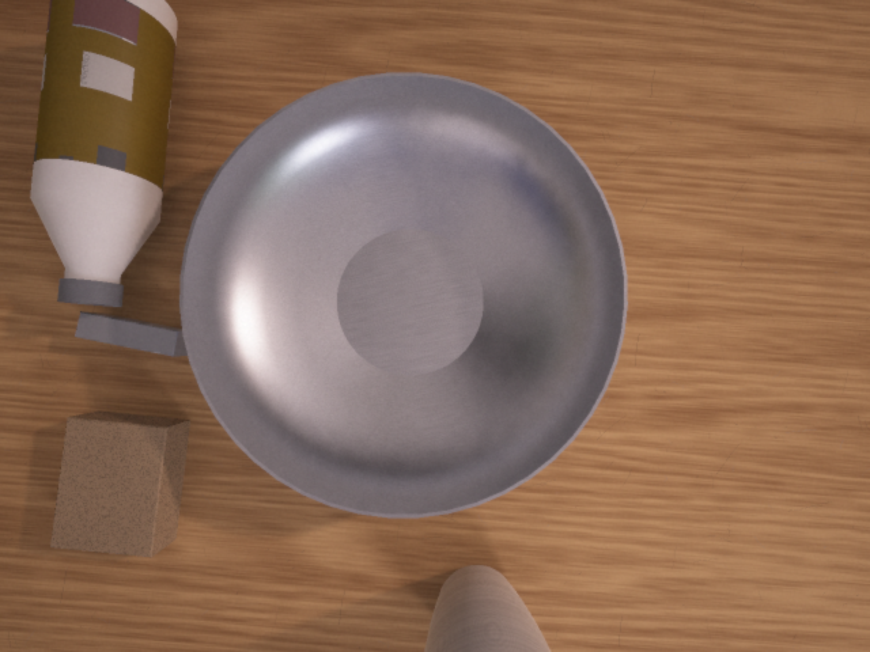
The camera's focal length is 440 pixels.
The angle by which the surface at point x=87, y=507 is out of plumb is 90 degrees.
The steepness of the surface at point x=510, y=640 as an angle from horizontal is 89 degrees.
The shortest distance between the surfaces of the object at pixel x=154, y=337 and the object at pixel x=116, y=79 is 4 millimetres.
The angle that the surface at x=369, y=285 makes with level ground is 0 degrees.
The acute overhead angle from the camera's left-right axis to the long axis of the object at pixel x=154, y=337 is 11 degrees.
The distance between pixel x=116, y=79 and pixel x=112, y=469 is 221 millimetres.
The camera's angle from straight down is 2 degrees.
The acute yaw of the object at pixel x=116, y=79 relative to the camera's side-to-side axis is 86 degrees.
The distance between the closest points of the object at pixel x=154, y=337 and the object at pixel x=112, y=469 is 41 millimetres.
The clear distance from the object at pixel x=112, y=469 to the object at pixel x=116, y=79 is 68 millimetres.
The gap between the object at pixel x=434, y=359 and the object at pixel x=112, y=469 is 52 millimetres.
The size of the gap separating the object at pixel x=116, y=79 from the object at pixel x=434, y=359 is 48 millimetres.
